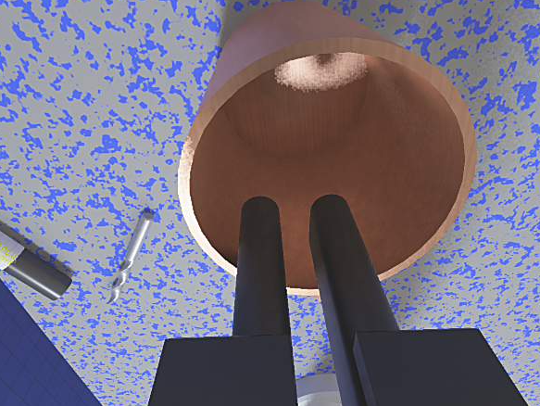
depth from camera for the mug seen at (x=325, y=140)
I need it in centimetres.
The camera sees the mug seen at (x=325, y=140) at a depth of 19.3 cm.
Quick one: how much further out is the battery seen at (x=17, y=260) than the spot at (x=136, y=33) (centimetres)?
From the viewpoint, the battery seen at (x=17, y=260) is farther than the spot at (x=136, y=33) by approximately 5.7 cm.
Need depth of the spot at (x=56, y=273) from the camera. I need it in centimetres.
Measured from the camera, the spot at (x=56, y=273) is 23.7 cm away.
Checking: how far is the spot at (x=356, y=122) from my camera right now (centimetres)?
Looking through the camera, the spot at (x=356, y=122) is about 18.6 cm away.
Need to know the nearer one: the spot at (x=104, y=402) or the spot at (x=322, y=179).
When the spot at (x=104, y=402) and the spot at (x=322, y=179) are compared by distance to the camera, the closer is the spot at (x=322, y=179).
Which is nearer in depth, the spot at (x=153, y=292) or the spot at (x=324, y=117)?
Looking at the spot at (x=153, y=292) and the spot at (x=324, y=117), what sits nearer the lens is the spot at (x=324, y=117).
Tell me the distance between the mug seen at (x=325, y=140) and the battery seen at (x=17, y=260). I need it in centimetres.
The distance of the mug seen at (x=325, y=140) from the battery seen at (x=17, y=260) is about 20.8 cm.
